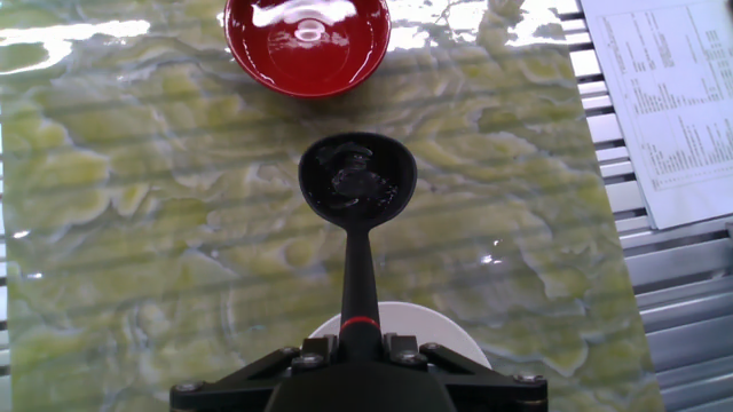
Query: How far is it from pixel (349, 125) over to pixel (56, 134)?
A. 11.3 in
B. 5.4 in
Result: A
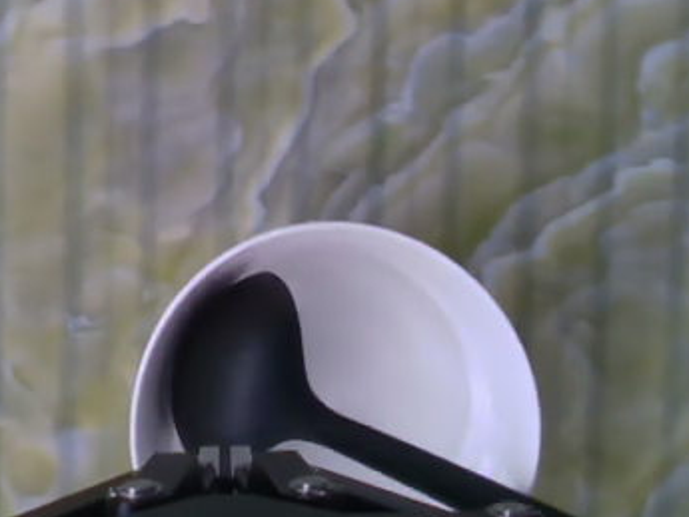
Query: How far is it from pixel (652, 288) over to pixel (660, 298) (inches)?
Result: 0.3 in
